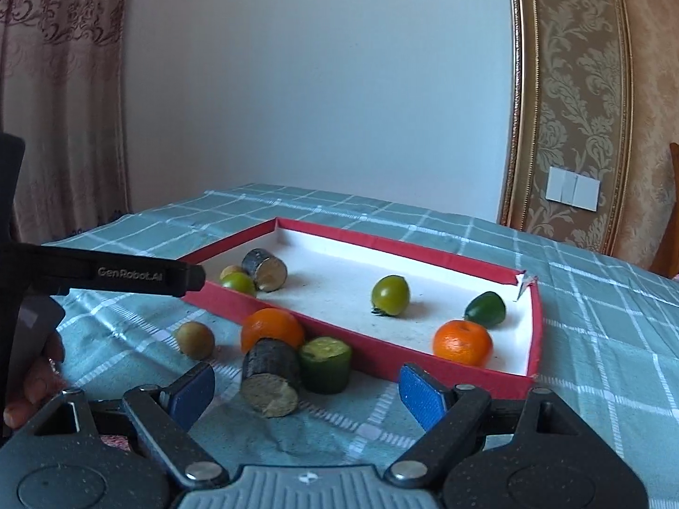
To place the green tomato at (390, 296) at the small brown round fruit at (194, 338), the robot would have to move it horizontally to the left in the image.
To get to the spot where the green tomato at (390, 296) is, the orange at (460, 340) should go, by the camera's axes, 1.3 inches left, 1.1 inches up and 2.8 inches forward.
